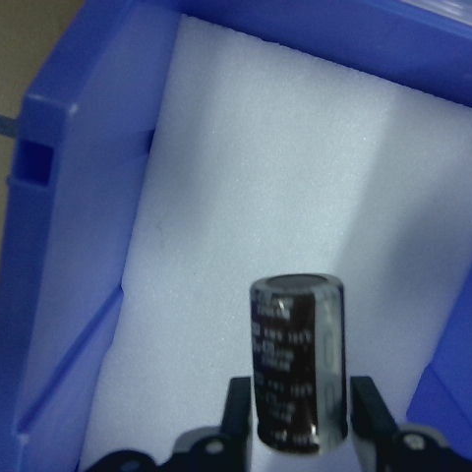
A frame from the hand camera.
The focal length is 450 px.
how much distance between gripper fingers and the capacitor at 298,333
3.6 cm
